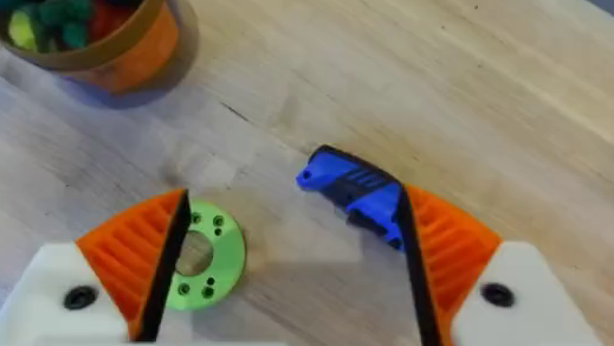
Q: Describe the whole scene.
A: A robot gripper with two white and orange fingers reaches over a light wooden surface. A blue and black handheld tool and a green ring lie on the wood near the fingers. An orange pot holding green, yellow and red items is partly visible at the upper left.
Q: Please tell me the depth of pixel (20, 262) as seen from the camera. Reply in plain English.
A: Maybe 0.348 meters.
Q: Please tell me the depth of pixel (337, 248) as seen from the camera. Reply in plain English.
A: About 0.386 meters.
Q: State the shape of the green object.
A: A round ring.
Q: Of pixel (285, 40) and the point @ (356, 191), is the latter farther from the camera? True or false?
A: false
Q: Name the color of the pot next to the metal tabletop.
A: Orange, but the tabletop looks wooden.
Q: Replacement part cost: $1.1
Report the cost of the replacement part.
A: $1.1
